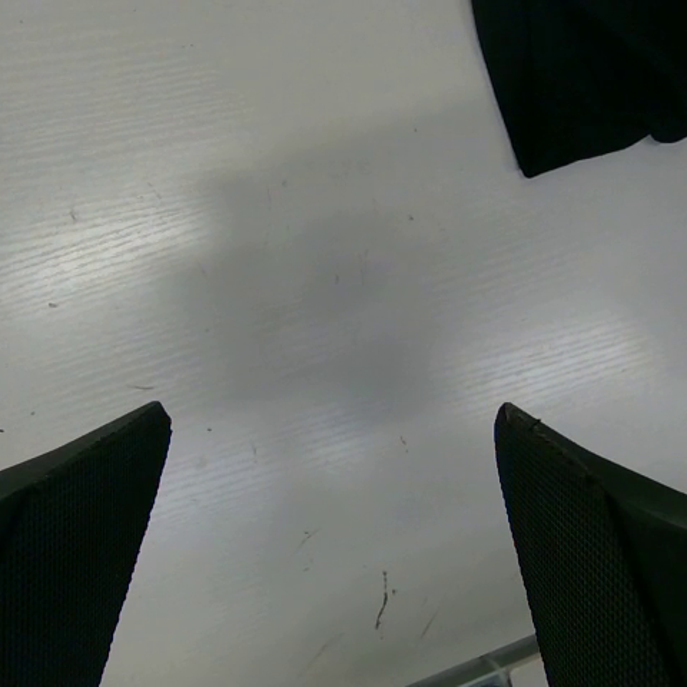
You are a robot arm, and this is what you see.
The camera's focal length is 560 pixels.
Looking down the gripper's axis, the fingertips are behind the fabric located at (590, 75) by 216 millimeters.
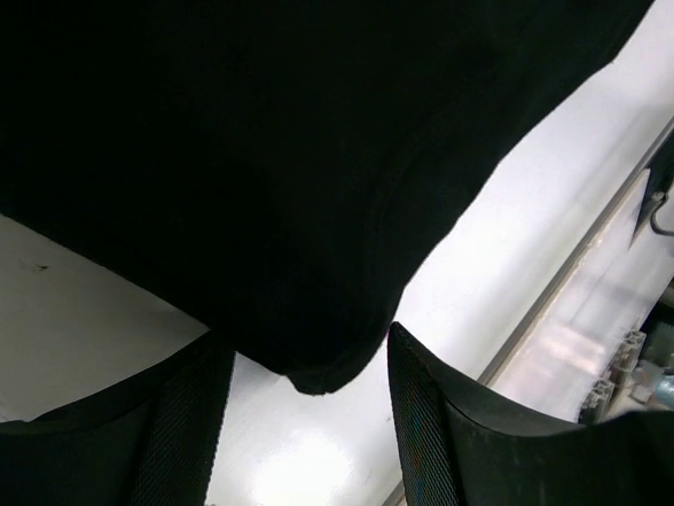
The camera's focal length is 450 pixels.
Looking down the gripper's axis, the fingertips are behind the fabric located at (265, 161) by 20 millimeters.
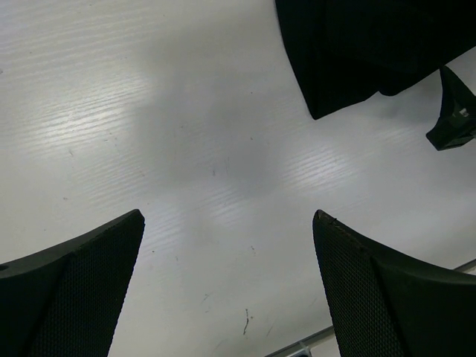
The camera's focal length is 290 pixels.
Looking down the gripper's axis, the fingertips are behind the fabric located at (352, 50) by 194 millimeters.
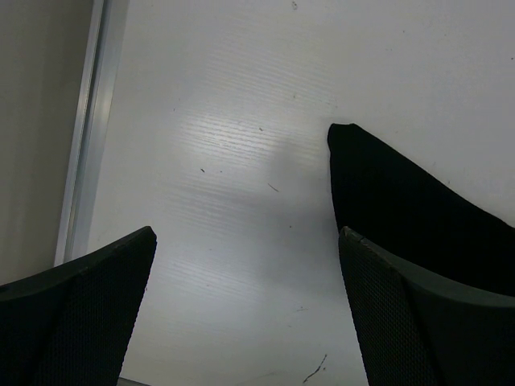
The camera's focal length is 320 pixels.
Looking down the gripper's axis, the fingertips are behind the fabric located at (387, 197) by 108 millimeters.
